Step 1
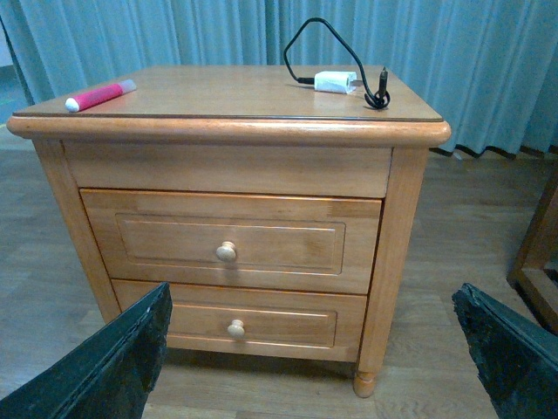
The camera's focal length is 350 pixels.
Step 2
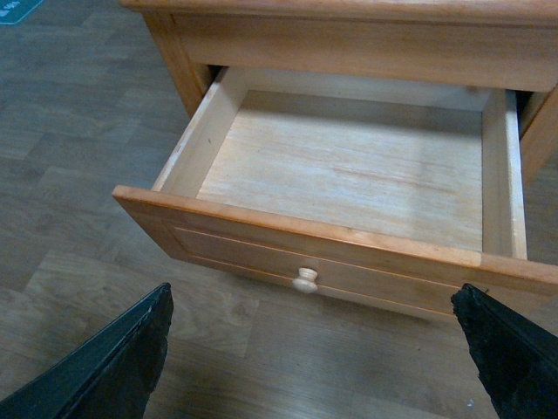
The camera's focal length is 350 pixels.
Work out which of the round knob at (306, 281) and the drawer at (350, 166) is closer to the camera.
the round knob

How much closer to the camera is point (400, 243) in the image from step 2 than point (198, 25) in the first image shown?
112.0 cm

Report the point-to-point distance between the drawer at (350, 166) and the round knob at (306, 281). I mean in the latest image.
16.8 cm

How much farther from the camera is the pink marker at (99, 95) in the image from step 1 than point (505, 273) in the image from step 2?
18.1 cm

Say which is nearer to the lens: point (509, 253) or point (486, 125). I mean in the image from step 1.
point (509, 253)

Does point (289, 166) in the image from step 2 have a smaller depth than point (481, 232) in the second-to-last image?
yes

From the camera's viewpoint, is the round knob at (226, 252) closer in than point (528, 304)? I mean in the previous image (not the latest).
yes

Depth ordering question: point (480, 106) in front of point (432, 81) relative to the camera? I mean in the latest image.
no

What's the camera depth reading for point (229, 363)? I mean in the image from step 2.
60.6 cm

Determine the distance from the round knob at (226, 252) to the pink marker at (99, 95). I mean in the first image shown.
24.2 cm

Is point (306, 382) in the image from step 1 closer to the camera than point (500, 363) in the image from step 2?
no

